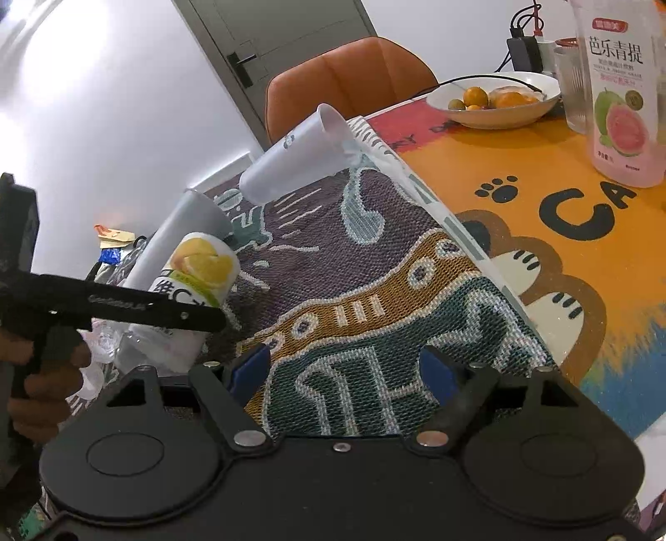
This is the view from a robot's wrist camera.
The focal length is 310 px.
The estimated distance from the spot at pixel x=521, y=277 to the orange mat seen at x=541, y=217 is 6.5 centimetres.
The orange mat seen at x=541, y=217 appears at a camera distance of 20.0 centimetres.
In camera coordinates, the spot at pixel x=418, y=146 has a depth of 36.0 centimetres.
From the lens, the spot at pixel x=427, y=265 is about 18.3 centimetres away.
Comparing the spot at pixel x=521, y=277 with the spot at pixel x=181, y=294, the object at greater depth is the spot at pixel x=181, y=294.
